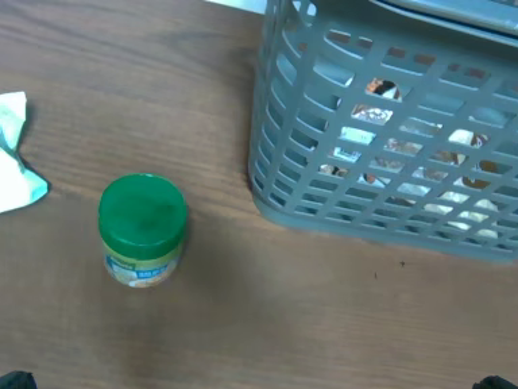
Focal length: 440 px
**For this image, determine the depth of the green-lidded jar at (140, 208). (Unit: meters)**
Its depth is about 0.331 meters.

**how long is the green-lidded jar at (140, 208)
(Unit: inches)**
I'd put the green-lidded jar at (140, 208) at 3.7 inches.

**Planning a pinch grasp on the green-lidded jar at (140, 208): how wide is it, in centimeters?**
About 6.3 centimeters.

